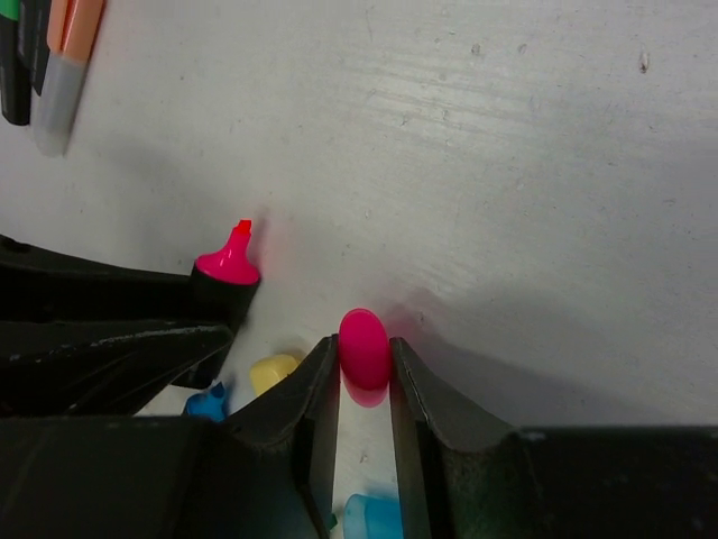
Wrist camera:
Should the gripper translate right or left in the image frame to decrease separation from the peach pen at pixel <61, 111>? left
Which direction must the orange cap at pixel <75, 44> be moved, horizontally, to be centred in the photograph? right
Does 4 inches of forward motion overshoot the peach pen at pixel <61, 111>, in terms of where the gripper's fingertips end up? no
